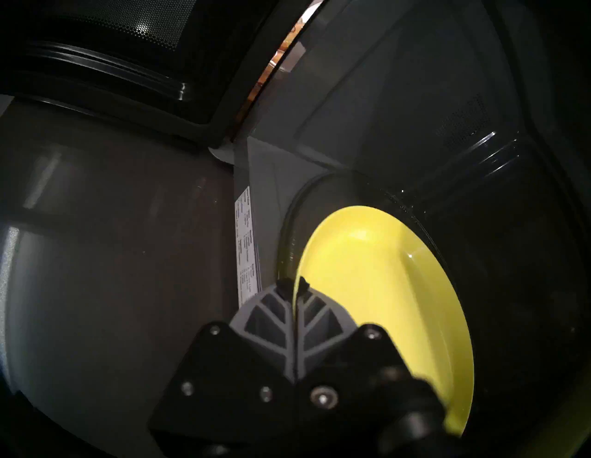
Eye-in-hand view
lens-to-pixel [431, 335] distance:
0.186m
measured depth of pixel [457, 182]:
0.327m
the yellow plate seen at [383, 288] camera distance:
0.190m
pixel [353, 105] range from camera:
0.203m
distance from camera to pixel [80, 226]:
0.132m
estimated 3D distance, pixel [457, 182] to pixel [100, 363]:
0.460m
